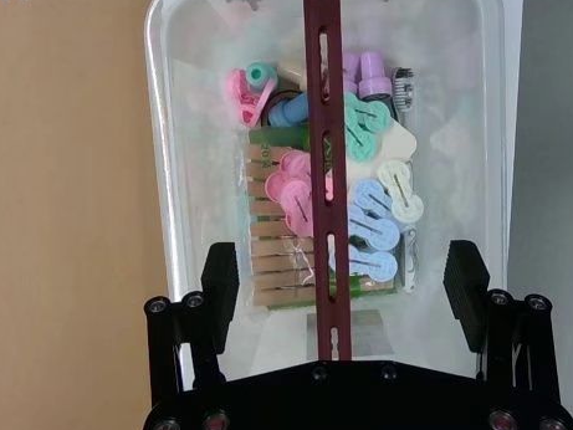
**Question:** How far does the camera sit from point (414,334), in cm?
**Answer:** About 38.8 centimetres from the camera.

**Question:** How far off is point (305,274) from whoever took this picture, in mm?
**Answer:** About 408 millimetres from the camera.

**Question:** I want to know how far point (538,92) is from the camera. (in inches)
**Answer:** 39.0 inches from the camera.

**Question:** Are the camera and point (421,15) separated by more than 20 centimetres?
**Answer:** yes

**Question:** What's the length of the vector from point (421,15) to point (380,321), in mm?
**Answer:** roughly 236 millimetres

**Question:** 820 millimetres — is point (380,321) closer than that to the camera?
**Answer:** yes

